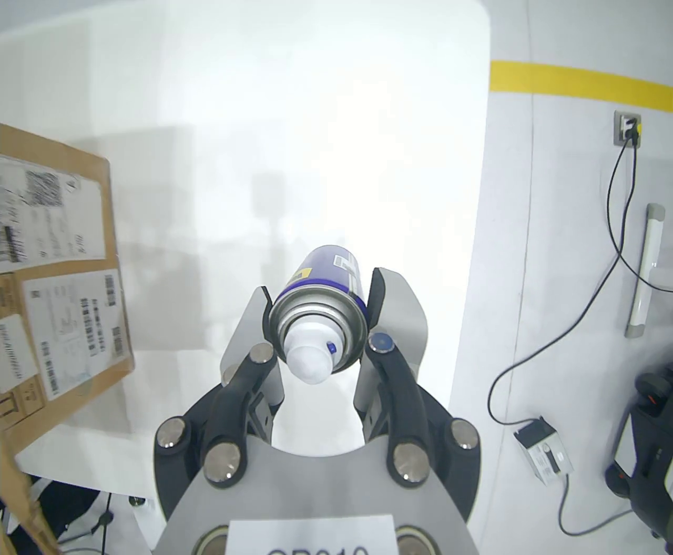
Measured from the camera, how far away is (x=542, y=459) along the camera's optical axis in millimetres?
916

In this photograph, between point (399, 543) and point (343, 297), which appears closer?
point (399, 543)

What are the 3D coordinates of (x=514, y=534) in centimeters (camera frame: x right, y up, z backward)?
(80.7, -112.5, -103.3)

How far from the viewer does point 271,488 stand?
5.3cm

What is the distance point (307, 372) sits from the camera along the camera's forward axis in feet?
0.28

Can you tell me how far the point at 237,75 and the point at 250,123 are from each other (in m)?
0.05

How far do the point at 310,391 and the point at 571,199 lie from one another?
103.1 cm

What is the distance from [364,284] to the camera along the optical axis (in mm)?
261

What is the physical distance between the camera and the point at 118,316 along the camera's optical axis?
0.26m

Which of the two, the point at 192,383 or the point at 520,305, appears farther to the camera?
the point at 520,305

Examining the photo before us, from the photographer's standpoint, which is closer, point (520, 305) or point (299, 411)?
point (299, 411)

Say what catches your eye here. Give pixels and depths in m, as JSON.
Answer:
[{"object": "purple spray can", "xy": [324, 273], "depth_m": 0.110}, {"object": "desk", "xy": [315, 131], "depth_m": 0.236}]

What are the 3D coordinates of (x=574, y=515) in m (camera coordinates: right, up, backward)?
(1.096, -1.059, -1.016)

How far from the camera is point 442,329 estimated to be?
26.6 cm

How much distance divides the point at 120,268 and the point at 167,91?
0.617 feet

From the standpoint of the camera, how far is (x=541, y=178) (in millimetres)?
777

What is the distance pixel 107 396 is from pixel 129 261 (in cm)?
17.3

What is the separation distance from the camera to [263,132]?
23.7cm
